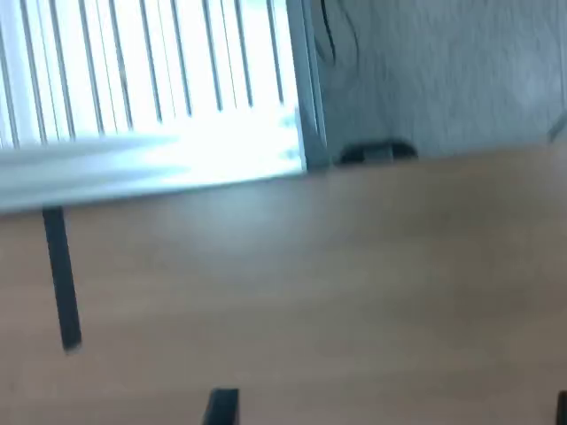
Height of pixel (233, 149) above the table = 66 mm
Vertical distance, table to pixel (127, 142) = 69 mm
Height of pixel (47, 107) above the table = 69 mm
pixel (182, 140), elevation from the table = 68 mm
